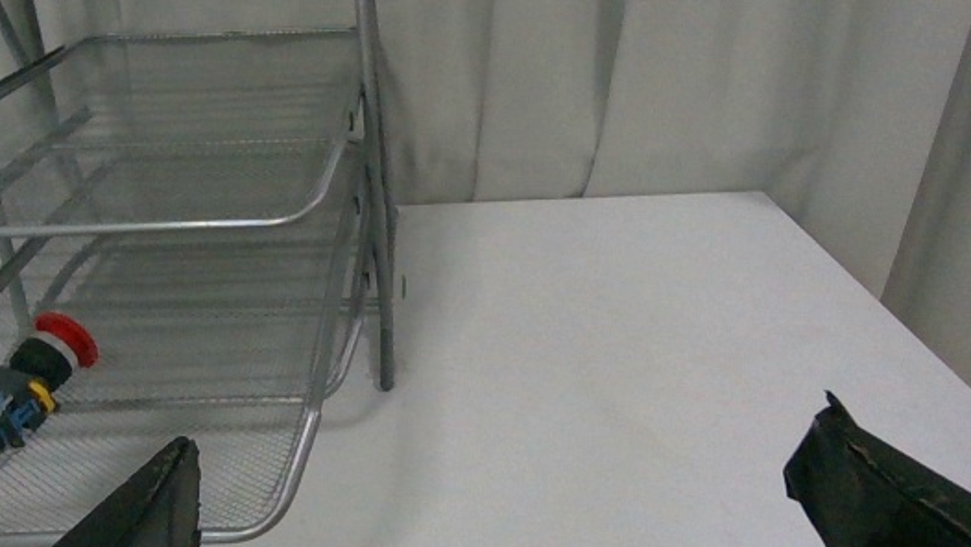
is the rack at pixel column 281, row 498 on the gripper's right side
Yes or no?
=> No
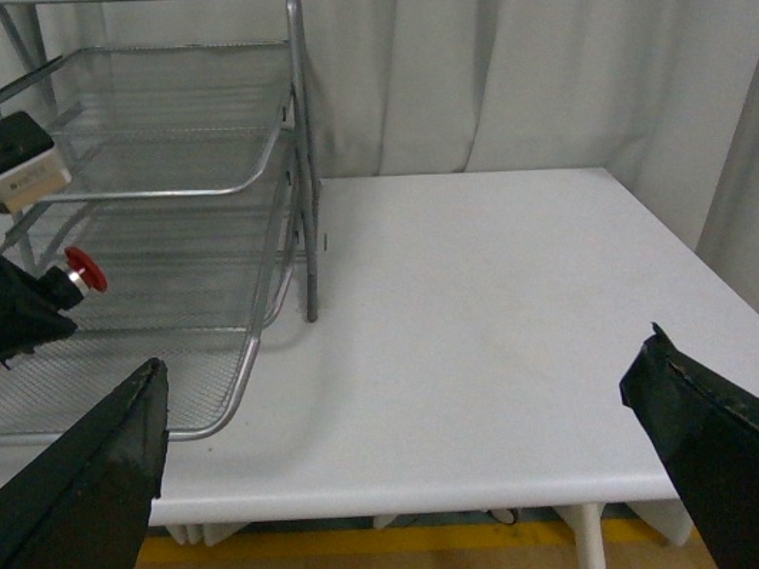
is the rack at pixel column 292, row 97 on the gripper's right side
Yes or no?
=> No
